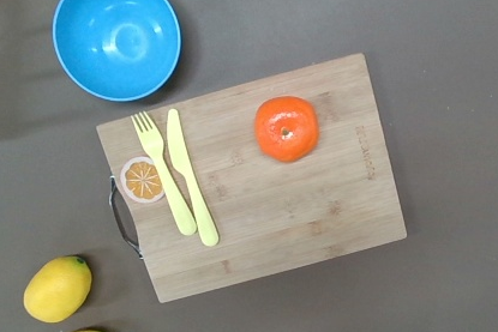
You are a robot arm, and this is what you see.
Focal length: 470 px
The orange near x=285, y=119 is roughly 6.9 centimeters across.
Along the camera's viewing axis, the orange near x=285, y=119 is 49.9 centimeters out.
